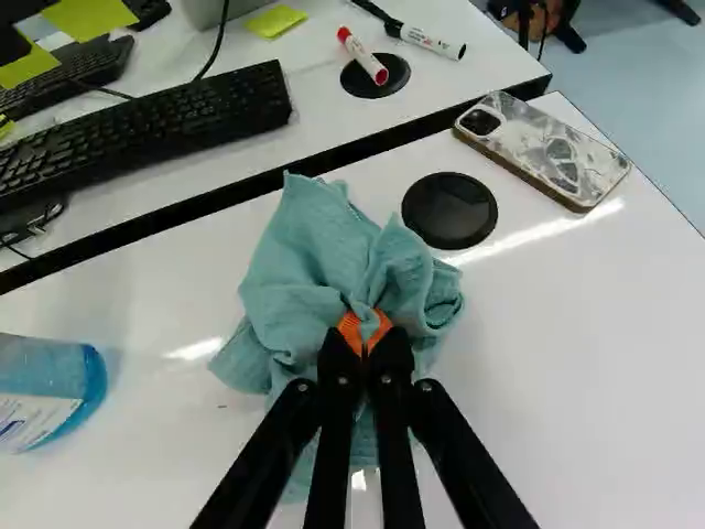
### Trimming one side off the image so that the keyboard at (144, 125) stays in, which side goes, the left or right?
right

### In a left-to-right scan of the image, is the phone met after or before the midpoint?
after

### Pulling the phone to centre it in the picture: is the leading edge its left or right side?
left

